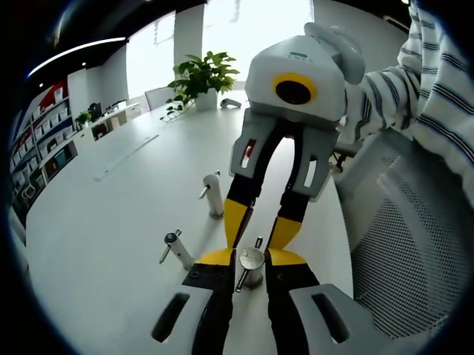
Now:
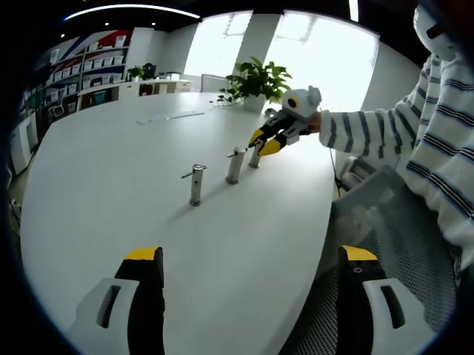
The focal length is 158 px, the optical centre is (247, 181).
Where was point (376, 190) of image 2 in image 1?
[380, 155]
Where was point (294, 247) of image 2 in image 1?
[321, 264]
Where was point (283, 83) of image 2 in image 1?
[228, 68]
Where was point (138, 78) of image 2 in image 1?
[87, 122]
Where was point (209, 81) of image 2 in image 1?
[154, 96]
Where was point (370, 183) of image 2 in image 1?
[372, 148]
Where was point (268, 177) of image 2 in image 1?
hidden
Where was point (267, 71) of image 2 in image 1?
[208, 62]
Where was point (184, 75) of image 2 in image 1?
[129, 100]
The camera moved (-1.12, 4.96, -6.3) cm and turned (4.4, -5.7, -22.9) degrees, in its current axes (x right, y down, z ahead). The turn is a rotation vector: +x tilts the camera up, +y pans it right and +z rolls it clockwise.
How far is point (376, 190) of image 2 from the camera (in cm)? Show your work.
In image 1: (380, 155)
Lens distortion: too large to triangulate
Estimated depth ≈ 24.4 cm
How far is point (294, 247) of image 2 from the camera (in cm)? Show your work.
In image 1: (321, 264)
Lens distortion: too large to triangulate
Estimated depth ≈ 20.5 cm
